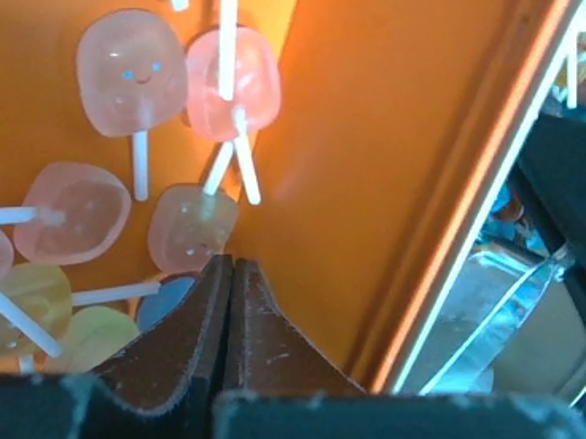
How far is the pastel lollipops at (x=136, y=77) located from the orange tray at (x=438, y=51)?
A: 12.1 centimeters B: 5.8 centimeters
B
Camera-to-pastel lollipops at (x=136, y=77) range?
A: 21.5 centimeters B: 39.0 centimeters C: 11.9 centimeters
C
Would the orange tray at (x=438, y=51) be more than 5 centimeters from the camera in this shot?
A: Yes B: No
A
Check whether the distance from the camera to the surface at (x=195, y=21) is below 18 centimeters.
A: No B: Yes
B
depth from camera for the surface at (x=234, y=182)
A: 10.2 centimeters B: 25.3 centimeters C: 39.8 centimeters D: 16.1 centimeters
D
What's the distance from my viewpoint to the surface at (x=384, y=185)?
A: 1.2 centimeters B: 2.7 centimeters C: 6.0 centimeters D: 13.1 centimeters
D
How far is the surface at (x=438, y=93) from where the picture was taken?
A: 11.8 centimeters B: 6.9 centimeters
A
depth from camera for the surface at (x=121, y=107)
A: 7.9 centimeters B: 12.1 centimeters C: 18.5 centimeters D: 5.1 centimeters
B
